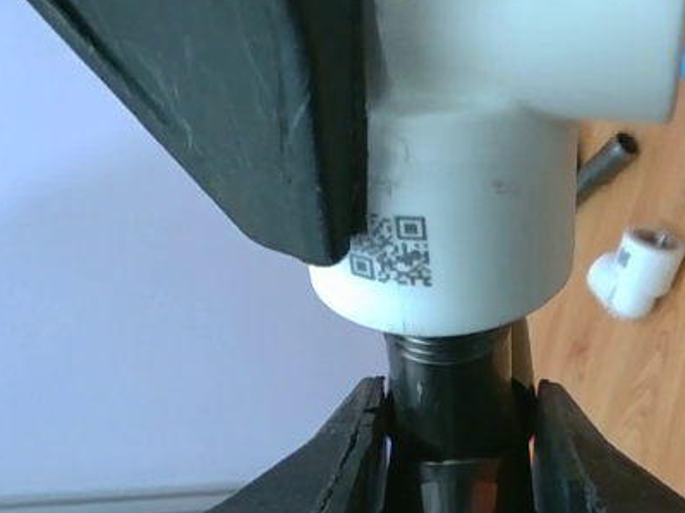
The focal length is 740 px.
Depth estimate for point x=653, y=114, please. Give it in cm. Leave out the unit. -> 7.8
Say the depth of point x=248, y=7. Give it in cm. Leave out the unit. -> 7.0
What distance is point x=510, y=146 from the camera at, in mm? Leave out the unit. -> 83
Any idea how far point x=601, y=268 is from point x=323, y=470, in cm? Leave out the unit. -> 38.3
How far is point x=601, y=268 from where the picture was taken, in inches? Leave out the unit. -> 17.3
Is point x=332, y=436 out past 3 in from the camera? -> Yes.
